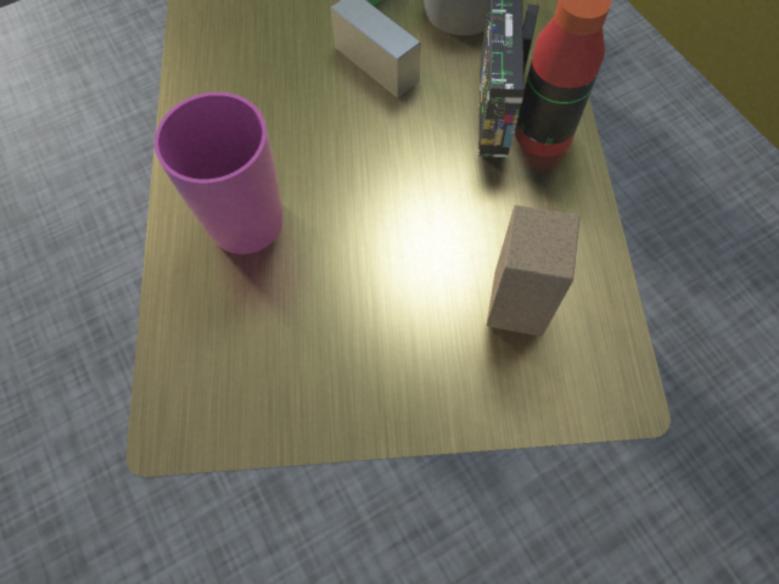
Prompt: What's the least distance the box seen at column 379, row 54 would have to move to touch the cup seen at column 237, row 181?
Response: 12.4 cm.

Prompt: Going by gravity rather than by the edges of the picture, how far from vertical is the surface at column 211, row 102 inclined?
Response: 1°.

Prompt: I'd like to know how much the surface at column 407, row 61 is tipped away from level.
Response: 89°.

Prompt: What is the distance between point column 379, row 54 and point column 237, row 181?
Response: 17.9 cm.

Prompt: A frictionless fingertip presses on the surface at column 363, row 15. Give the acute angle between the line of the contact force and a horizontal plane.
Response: 90°.

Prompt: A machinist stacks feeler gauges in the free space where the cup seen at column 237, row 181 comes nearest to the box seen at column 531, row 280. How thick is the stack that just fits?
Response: 14.7 cm.

